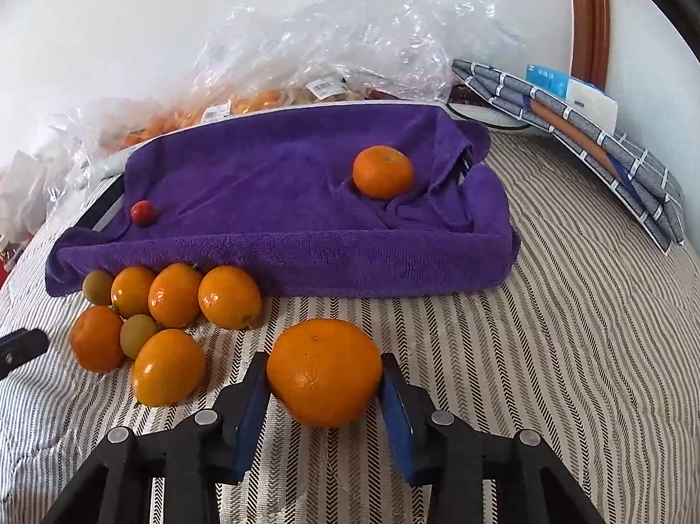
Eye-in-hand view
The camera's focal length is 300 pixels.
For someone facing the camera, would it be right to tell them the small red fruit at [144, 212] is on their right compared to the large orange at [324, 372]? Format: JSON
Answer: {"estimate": "yes"}
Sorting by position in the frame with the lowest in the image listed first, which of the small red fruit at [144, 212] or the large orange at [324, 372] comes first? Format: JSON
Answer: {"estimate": "the large orange"}
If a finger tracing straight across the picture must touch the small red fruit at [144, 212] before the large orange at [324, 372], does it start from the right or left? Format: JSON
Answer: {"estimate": "left"}
